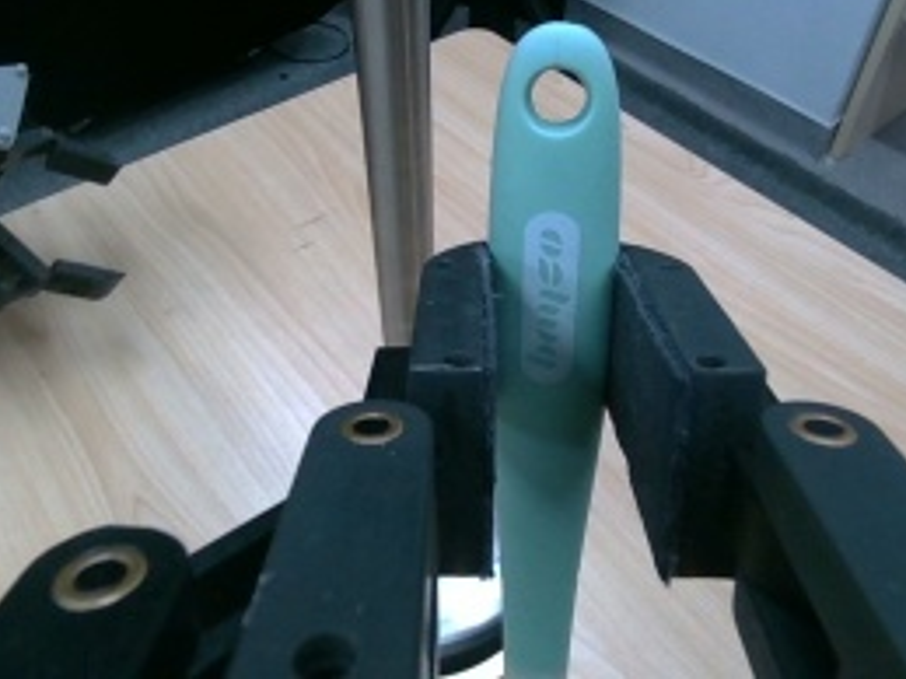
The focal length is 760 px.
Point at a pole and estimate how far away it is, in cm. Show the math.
Position in the image: (390, 85)
Endpoints: (361, 93), (428, 90)
Apparent span = √((428 − 361)² + (93 − 90)²) = 67 px
Actual span ≈ 1.6 cm
Distance = focal length × actual span ÷ apparent span = 760 × 1.6 ÷ 67 = 18.1 cm
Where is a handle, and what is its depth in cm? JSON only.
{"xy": [550, 313], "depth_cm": 10.1}
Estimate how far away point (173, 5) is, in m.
1.482
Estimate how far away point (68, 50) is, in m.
1.394
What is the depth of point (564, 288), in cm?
9.9
